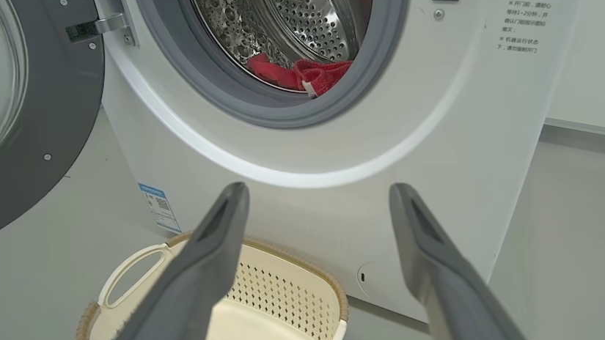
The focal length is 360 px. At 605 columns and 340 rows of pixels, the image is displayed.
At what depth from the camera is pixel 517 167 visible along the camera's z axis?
0.312 metres

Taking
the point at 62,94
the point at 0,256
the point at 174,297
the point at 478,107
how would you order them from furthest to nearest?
the point at 0,256 > the point at 62,94 > the point at 478,107 > the point at 174,297

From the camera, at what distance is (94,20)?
0.406 metres

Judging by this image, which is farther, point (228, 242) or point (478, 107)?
point (478, 107)

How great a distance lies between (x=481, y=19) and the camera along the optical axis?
26.3 cm

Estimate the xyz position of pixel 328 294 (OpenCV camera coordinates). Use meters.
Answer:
(0.031, 0.147, 0.430)

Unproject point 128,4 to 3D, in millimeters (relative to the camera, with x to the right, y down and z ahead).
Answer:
(-207, -197, 422)

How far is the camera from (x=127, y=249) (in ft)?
2.220

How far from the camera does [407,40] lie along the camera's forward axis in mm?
307

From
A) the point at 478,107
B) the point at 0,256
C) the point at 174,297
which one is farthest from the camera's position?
the point at 0,256

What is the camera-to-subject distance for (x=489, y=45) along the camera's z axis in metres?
0.265

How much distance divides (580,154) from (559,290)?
42.7 centimetres

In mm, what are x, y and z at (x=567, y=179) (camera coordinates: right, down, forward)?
(565, 21, 760)

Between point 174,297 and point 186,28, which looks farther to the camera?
point 186,28

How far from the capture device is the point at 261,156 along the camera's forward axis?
0.468 metres

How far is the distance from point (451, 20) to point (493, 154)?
12.0 centimetres

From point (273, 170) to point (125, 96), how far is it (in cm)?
22.8

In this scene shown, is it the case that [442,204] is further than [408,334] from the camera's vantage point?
No

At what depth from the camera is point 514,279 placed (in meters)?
0.578

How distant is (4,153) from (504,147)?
0.488 metres

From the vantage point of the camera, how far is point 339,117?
384 mm

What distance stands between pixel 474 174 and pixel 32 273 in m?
0.744

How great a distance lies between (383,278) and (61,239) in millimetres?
626
